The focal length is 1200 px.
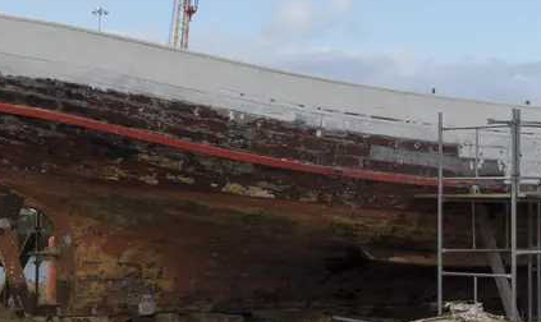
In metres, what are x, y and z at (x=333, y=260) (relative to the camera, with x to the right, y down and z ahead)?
(0.69, 1.09, 13.09)

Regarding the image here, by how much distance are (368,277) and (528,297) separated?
1817 mm

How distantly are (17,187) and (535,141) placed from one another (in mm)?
5960

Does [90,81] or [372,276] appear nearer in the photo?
[90,81]

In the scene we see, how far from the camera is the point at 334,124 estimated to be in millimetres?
12473

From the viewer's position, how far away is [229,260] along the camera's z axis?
12442mm

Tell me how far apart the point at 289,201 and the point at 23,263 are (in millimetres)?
2957

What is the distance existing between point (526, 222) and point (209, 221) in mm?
3950

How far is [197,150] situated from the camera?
11805 millimetres

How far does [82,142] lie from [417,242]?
3.97m

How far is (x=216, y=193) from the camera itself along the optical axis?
12.0 meters

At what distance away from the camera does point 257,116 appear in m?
12.1

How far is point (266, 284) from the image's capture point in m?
12.8

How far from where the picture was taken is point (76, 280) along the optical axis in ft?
38.2

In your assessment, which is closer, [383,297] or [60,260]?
[60,260]

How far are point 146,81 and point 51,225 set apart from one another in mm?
1747

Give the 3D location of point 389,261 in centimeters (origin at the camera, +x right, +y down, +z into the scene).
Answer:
(126, 106, 1265)

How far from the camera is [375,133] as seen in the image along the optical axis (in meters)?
12.7

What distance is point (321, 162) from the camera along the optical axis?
12390 millimetres

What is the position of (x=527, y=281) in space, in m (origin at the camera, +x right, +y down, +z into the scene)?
(3.01, 1.42, 13.97)
